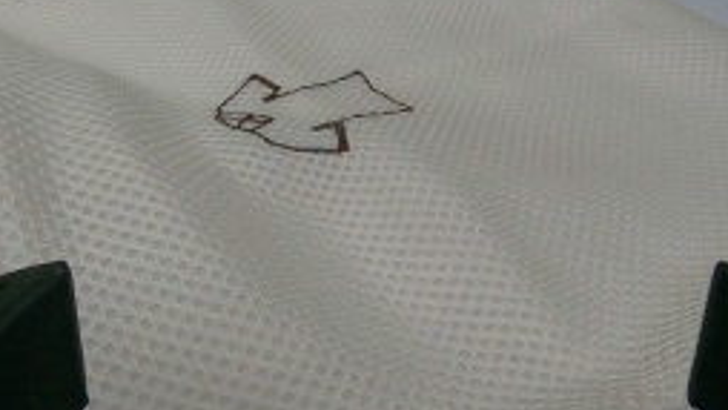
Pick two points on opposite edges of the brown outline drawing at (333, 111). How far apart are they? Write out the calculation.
Physical size ≈ 6.9 cm
Endpoints: (216, 118), (411, 108)
Size in the image = √((411 - 216)² + (118 - 108)²) = 195 px
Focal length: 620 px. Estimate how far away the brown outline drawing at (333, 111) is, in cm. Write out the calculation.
Distance = focal length × physical size / size in the image = 620 × 6.9 / 195 = 21.9 cm
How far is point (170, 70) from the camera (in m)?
0.236
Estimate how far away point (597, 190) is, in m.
0.203
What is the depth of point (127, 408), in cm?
13.8
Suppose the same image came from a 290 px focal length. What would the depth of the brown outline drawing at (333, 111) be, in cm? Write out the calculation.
Distance = focal length × physical size / size in the image = 290 × 6.9 / 195 = 10.3 cm
